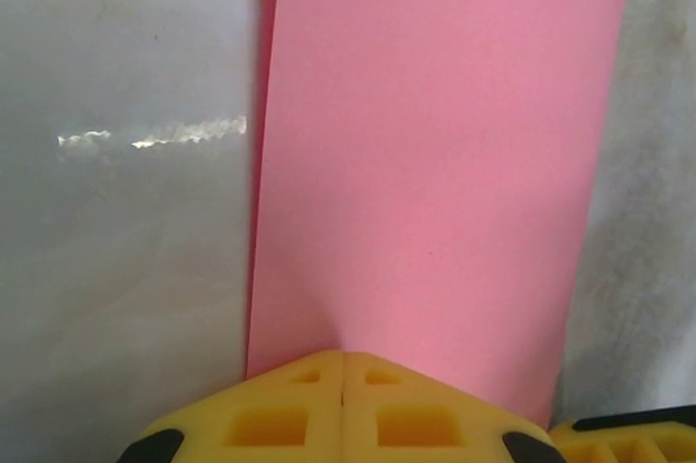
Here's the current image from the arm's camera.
My fingers reach the paper @ <448, 3> once I move 1.7 cm right, 6.3 cm up and 1.7 cm forward.
